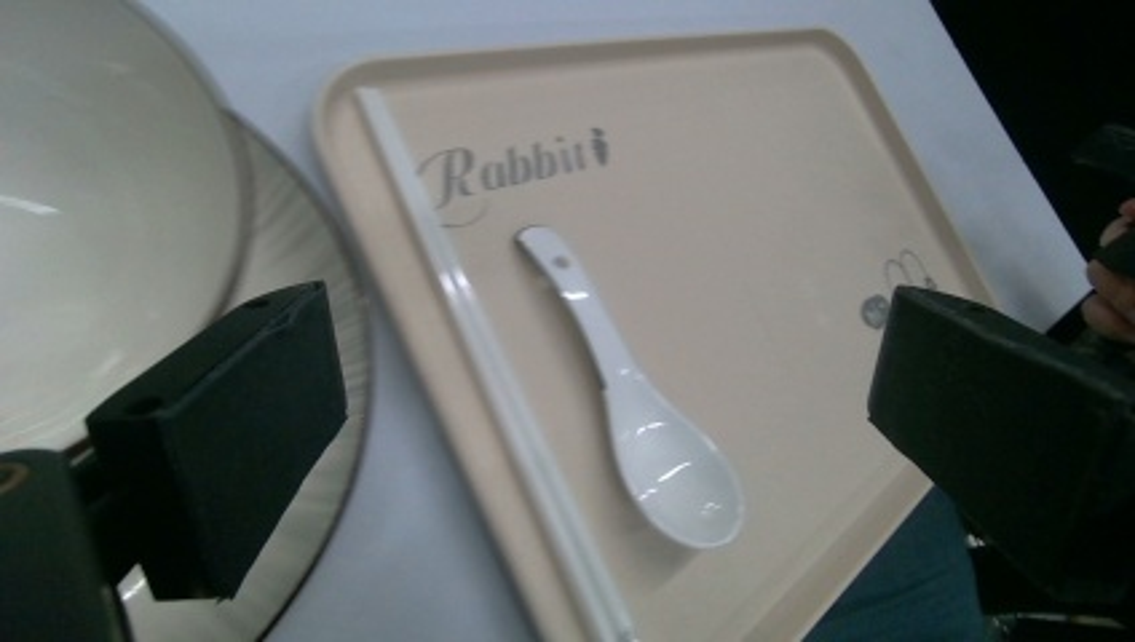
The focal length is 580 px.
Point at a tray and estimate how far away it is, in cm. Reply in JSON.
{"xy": [702, 153], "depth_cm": 29.8}
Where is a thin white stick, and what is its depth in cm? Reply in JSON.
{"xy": [590, 579], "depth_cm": 19.6}
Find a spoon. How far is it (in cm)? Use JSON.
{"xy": [678, 480], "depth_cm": 21.7}
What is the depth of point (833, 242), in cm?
33.4
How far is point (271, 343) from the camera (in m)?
0.073
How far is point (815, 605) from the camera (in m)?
0.234
